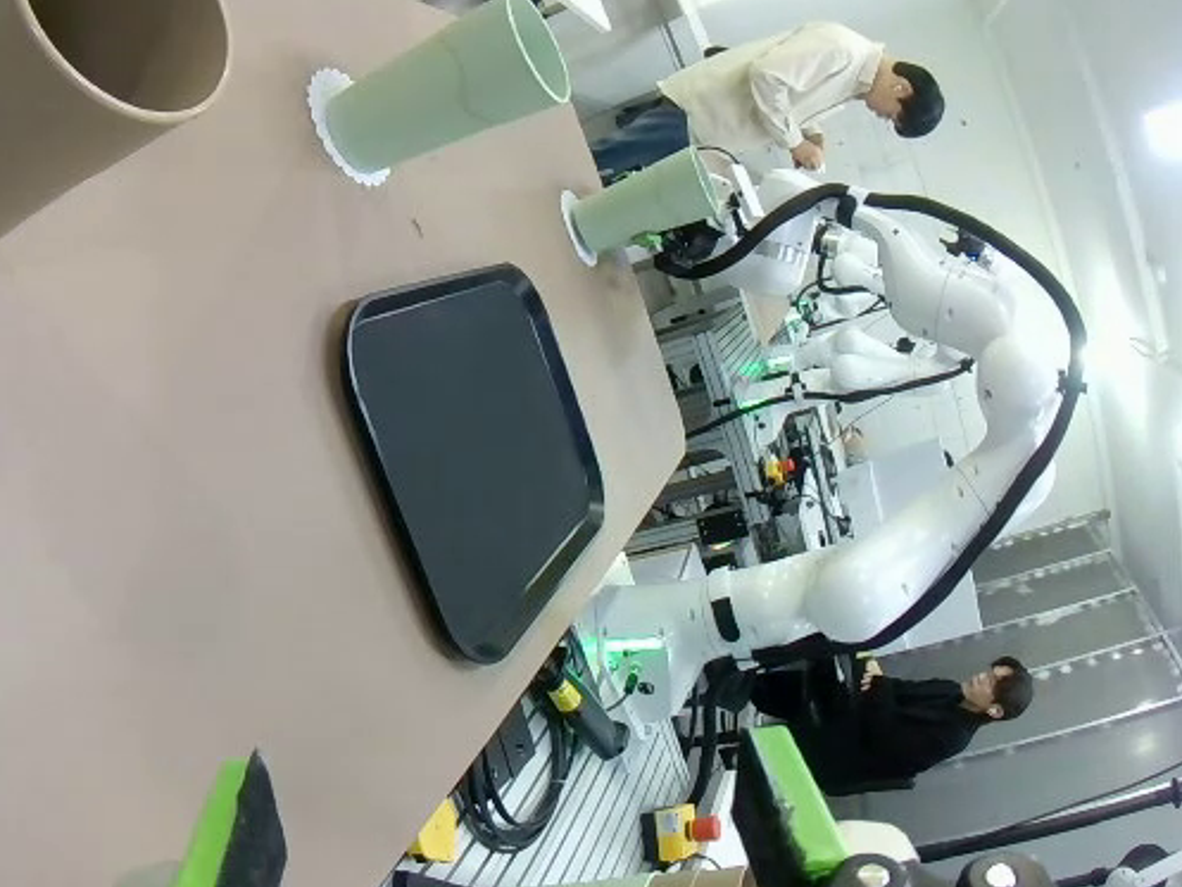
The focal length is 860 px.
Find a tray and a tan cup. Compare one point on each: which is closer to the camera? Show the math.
Tray: at (476, 445), depth ≈ 65.6 cm
Tan cup: at (27, 82), depth ≈ 18.3 cm
Depths: 18.3 < 65.6
Answer: tan cup
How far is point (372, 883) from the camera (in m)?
0.429
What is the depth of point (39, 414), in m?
0.325
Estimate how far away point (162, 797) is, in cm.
33.2
